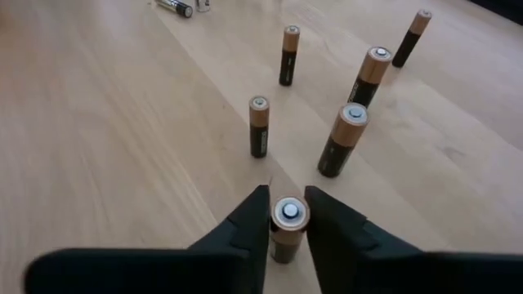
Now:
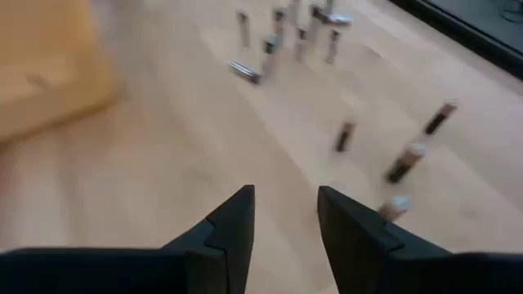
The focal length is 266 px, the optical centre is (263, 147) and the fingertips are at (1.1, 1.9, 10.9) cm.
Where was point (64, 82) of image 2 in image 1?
out of view
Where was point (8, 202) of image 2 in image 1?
out of view
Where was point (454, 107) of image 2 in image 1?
[427, 20]
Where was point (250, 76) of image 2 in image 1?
[176, 7]
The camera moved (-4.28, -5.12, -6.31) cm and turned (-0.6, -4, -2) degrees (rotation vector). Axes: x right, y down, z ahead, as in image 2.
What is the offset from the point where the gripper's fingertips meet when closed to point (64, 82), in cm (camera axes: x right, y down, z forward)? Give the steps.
Match in image 1: out of view, so can't triangulate
Depth: about 24.8 cm
Right of the camera: about -18.7 cm
Down from the camera: about -6.1 cm
From the fingertips = (right, down, depth) - fingertips = (-18.7, -6.1, 24.8) - (1.1, 1.9, 10.9) = (-19.8, -8.0, 13.9) cm
Between the fingers? no
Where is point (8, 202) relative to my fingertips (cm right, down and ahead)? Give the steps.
Match in image 1: out of view, so can't triangulate
Depth: about 22.9 cm
Right of the camera: about -22.2 cm
Down from the camera: about 4.8 cm
From the fingertips = (right, down, depth) - fingertips = (-22.2, 4.8, 22.9) - (1.1, 1.9, 10.9) = (-23.3, 2.9, 12.0) cm
Between the fingers? no
